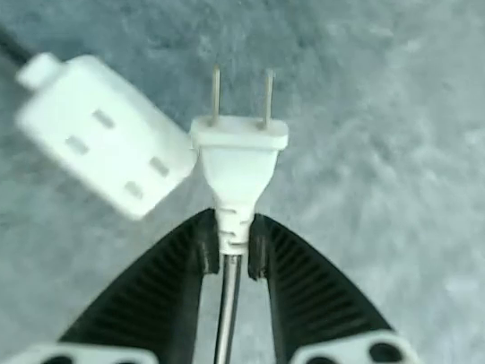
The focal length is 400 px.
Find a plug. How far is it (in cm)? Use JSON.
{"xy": [238, 148], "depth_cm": 10.9}
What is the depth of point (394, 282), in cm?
16.9
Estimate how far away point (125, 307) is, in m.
0.087
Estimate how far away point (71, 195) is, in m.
0.147
